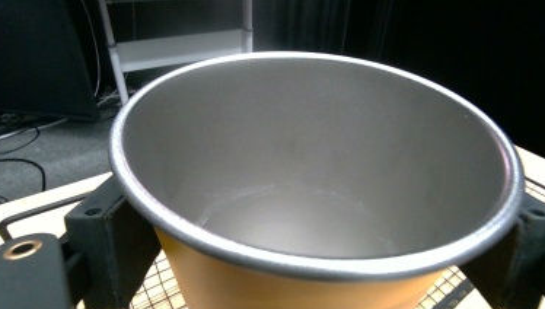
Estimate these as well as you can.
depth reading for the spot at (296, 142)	0.1 m
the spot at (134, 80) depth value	1.9 m
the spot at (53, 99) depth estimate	1.4 m
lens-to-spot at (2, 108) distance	1.5 m
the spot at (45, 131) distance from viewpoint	1.5 m
